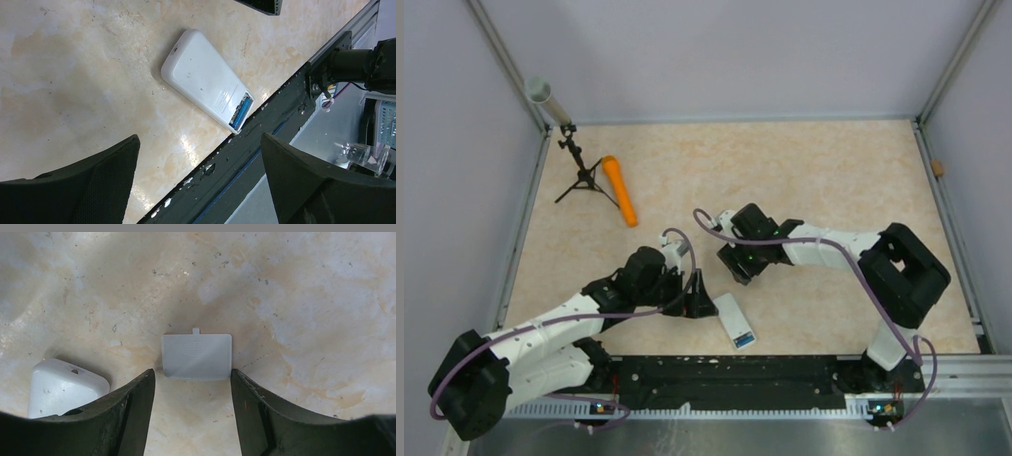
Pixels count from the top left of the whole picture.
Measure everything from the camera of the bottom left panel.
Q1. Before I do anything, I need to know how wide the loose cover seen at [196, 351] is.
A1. roughly 5.0 cm

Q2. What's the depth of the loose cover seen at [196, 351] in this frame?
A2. The loose cover seen at [196, 351] sits about 14.4 cm away.

